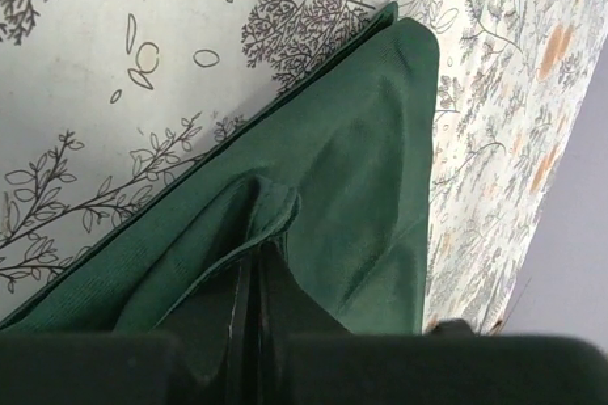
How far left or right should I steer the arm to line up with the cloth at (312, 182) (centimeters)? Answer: Best guess: 1.7 centimeters to the right.
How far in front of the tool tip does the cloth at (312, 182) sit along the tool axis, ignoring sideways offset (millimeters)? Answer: Close to 24 millimeters.
